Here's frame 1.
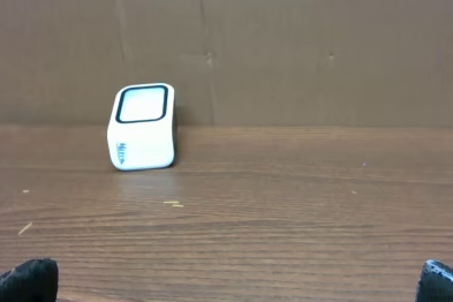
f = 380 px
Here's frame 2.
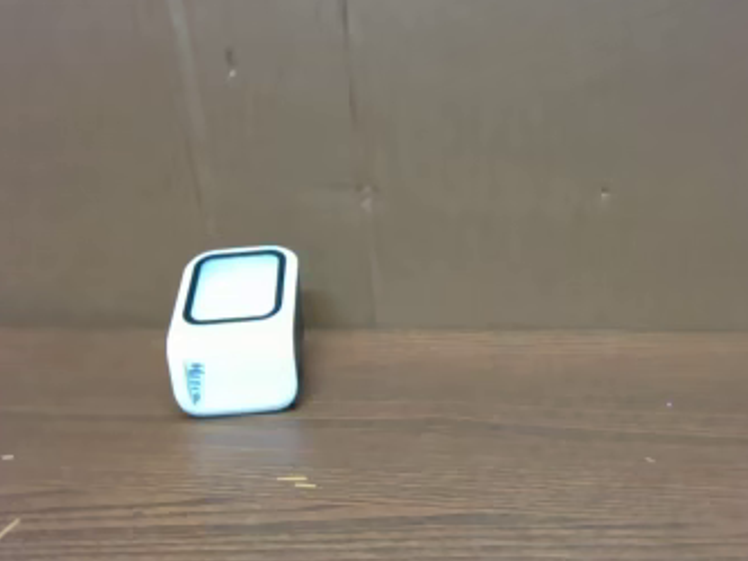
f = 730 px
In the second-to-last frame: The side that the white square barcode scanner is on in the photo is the left.
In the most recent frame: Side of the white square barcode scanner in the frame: left.
